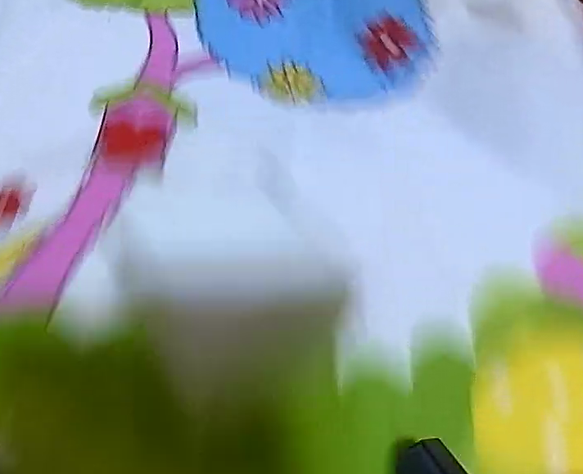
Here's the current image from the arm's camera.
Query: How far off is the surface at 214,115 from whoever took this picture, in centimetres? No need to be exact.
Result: Close to 18 centimetres.
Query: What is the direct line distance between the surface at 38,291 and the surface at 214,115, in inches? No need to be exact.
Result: Just about 3 inches.
